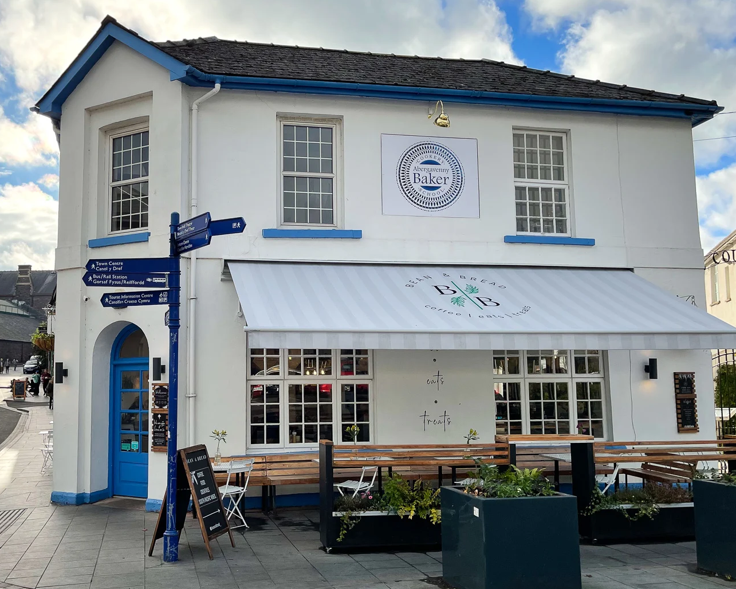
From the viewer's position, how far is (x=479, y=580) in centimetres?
646

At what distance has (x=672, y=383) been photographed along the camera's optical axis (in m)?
12.6

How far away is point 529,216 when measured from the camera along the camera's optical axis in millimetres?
12836

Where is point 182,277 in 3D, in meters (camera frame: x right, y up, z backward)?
(-2.85, 0.26, -10.95)

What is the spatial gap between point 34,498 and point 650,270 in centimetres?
1144

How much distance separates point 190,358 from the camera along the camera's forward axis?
10.8 metres

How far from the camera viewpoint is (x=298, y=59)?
13.4m

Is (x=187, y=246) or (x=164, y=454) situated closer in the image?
(x=187, y=246)

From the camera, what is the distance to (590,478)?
8925 mm

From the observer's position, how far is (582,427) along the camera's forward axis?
1246 centimetres

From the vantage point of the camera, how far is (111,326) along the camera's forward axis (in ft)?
38.1

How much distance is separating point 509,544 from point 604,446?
3733 millimetres

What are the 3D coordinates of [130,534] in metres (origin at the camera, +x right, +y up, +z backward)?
(-3.10, -3.14, -9.29)

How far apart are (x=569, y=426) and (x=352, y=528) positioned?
5449mm

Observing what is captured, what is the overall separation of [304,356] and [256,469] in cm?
209

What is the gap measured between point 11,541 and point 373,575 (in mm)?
4864

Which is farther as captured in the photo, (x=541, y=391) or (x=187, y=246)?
(x=541, y=391)

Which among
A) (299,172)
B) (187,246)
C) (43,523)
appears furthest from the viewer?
(299,172)

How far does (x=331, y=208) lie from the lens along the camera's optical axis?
12.0 metres

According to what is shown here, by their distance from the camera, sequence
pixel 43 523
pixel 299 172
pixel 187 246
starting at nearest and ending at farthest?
pixel 187 246
pixel 43 523
pixel 299 172

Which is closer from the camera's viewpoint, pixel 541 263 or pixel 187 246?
pixel 187 246

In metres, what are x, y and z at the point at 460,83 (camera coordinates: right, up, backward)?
(1.65, 3.78, -12.92)

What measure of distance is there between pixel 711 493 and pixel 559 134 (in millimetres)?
7439
